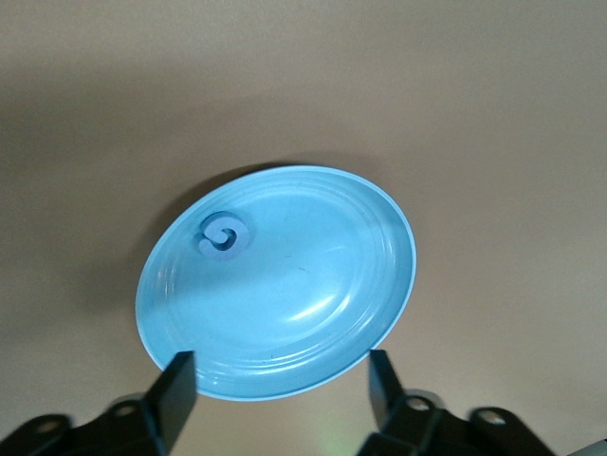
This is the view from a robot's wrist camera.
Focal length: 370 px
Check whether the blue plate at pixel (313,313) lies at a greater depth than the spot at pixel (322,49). Yes.
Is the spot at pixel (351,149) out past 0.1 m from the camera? Yes.
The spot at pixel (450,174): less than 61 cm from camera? Yes.
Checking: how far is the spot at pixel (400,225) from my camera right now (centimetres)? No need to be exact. 26 cm.
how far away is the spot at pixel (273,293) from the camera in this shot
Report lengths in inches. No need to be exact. 11 in.
